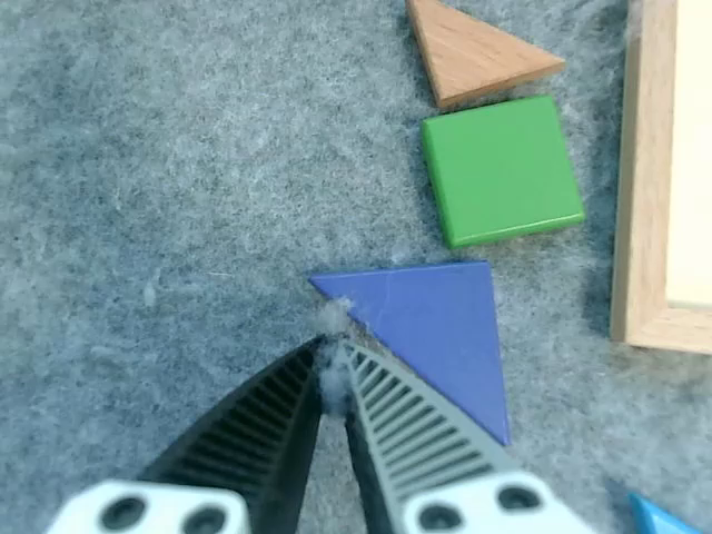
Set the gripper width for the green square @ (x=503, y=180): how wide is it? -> about 35 mm
